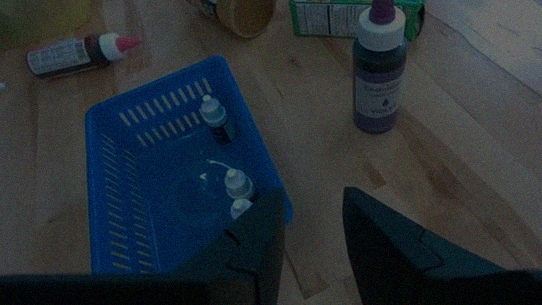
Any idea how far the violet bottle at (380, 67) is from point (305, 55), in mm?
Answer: Around 134 millimeters, point to point.
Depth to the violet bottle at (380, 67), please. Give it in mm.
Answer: Around 208 millimeters.
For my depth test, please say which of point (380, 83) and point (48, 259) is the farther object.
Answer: Point (48, 259) is the farther one.
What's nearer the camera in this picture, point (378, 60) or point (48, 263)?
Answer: That would be point (378, 60).
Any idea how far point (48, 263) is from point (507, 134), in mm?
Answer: Best guess: 357 millimeters.
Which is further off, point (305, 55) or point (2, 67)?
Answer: Point (2, 67), it's more distant.
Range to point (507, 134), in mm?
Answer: About 240 millimeters from the camera.
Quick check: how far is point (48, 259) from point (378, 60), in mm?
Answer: Estimated: 278 millimeters.
